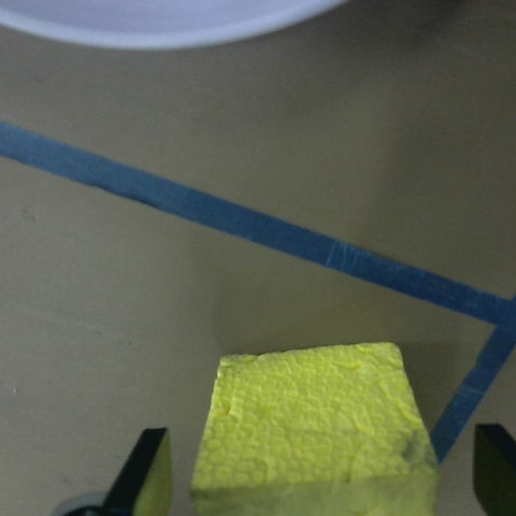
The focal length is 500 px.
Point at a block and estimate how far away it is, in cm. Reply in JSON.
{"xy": [315, 432], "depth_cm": 13.0}
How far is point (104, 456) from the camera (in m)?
0.19
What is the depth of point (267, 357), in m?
0.17
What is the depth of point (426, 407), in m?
0.18
